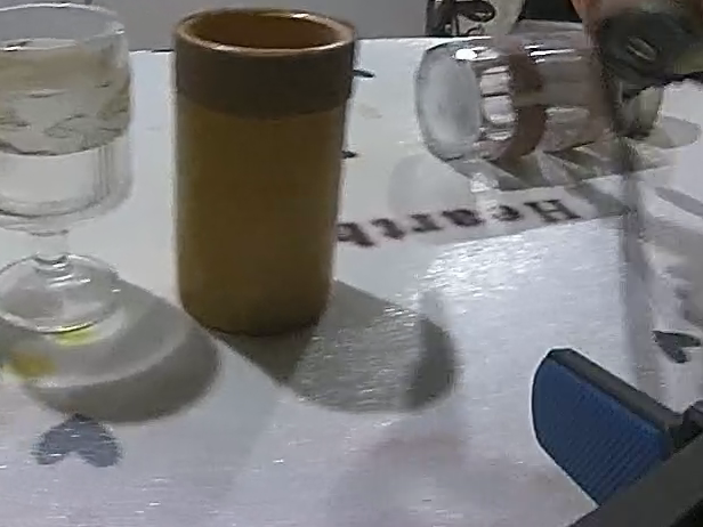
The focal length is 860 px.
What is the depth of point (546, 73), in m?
0.483
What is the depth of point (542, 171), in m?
0.506
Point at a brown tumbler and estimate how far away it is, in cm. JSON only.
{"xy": [263, 167], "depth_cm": 31.9}
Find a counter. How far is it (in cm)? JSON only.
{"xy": [483, 421], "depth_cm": 29.4}
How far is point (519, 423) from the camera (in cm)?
29.1
